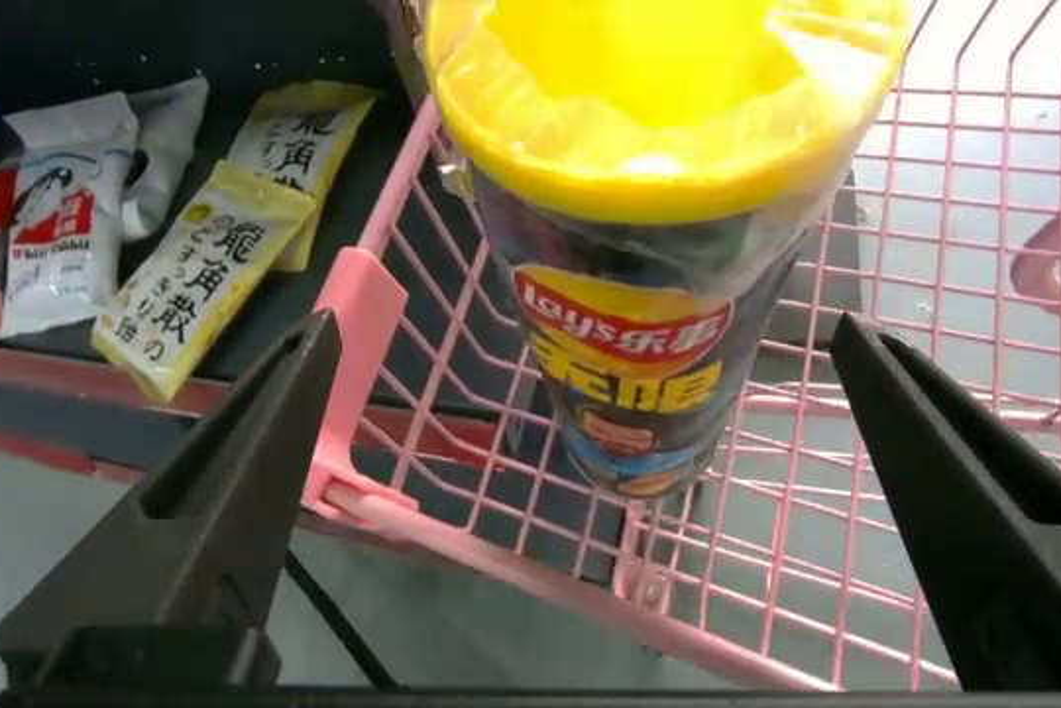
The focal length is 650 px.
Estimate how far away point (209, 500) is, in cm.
7.8
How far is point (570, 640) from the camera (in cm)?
80.8
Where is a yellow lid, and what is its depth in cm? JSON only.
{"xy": [651, 111], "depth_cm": 8.2}
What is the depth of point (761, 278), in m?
0.11
